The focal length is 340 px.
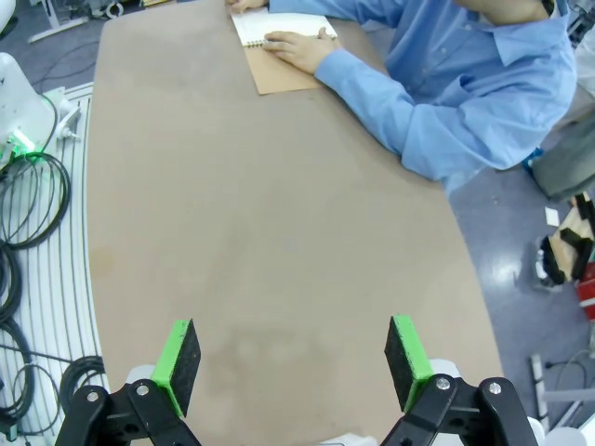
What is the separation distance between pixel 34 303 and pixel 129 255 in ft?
1.024

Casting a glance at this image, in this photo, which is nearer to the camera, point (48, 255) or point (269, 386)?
point (269, 386)

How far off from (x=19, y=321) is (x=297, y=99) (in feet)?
2.323

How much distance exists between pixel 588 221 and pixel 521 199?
72.7 cm

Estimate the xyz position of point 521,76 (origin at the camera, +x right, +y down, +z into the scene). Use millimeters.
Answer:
(362, -250, 420)

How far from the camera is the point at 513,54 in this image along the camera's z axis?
0.422 meters

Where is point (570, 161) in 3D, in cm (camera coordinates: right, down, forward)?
(157.3, -40.4, 146.0)

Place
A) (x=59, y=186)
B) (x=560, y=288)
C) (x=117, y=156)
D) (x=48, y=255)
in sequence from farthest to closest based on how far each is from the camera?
1. (x=560, y=288)
2. (x=59, y=186)
3. (x=48, y=255)
4. (x=117, y=156)

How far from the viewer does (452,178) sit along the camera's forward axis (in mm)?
567

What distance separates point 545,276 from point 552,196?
63.4 cm

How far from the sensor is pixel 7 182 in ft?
1.887

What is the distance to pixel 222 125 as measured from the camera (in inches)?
21.16

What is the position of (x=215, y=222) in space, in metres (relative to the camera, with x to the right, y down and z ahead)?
(-0.119, -0.013, 0.483)

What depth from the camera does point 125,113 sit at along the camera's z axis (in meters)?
0.522

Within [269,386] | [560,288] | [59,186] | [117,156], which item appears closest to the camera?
[269,386]

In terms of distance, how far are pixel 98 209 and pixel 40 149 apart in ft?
1.174

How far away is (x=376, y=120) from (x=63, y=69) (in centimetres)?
210.6

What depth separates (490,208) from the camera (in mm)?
1650

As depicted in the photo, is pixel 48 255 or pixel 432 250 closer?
pixel 432 250

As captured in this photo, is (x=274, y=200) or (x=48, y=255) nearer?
(x=274, y=200)

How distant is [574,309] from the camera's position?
60.72 inches

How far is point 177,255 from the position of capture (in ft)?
1.504

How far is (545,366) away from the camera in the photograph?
140.6 cm
